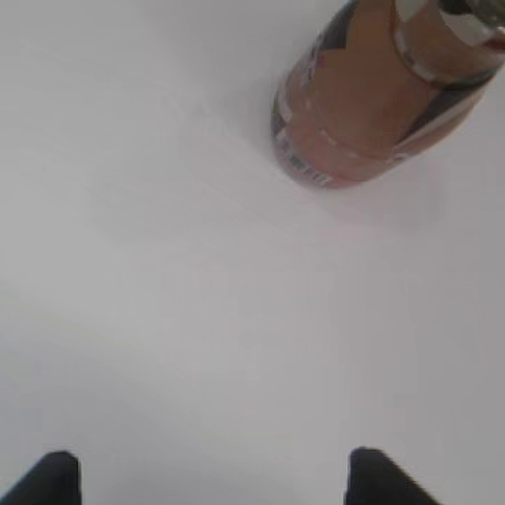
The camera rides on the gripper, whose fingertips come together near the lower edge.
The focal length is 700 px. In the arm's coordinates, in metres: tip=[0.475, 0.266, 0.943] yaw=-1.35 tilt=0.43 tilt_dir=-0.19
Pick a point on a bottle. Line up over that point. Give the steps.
Bottle: pixel (395, 71)
Spot straight below the gripper: (135, 402)
Error right in the image ~ 0.068 m
Error up in the image ~ 0.106 m
Image right, in the arm's axes = (cos(yaw), sin(yaw)) = (cos(-1.35), sin(-1.35)) = (0.219, -0.976)
Image up, in the arm's axes = (-sin(yaw), cos(yaw)) = (0.976, 0.219)
Move = error right * image right + error up * image up = 0.068 * (0.219, -0.976) + 0.106 * (0.976, 0.219) = (0.118, -0.043) m
Goal = tip + move = (0.475, 0.266) + (0.118, -0.043) = (0.593, 0.223) m
Length of the move = sqrt(0.118**2 + (-0.043)**2) = 0.126 m
Lined up to begin with (within 0.02 m)? 0.126 >= 0.02, so no
